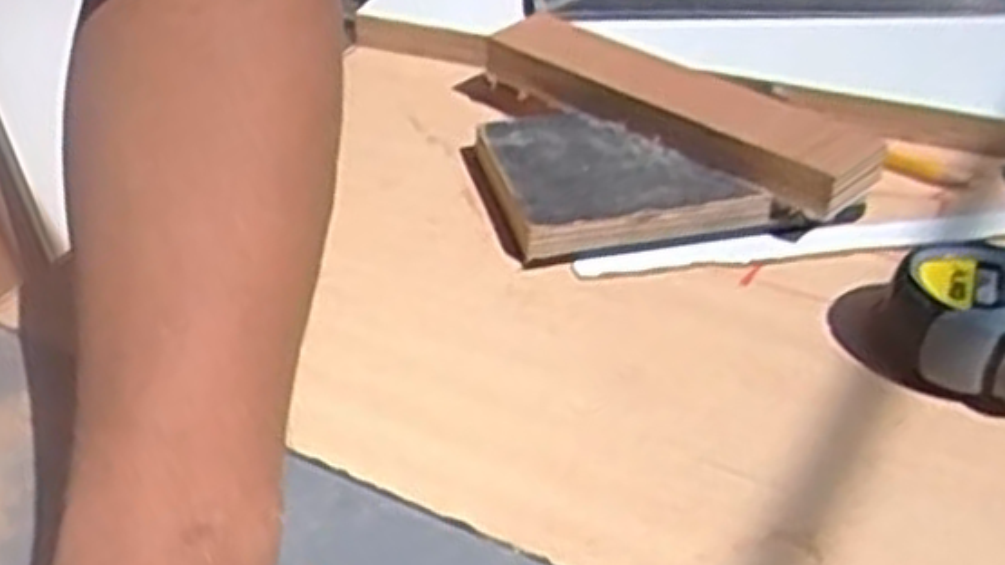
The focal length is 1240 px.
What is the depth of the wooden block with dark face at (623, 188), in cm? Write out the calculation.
Edges: (508, 230), (763, 190)
Actual size ≈ 12.0 cm
Apparent size = √((763 − 508)² + (230 − 190)²) = 258 px
Distance from the camera = focal length × actual size ÷ apparent size = 1240 × 12.0 ÷ 258 = 57.7 cm
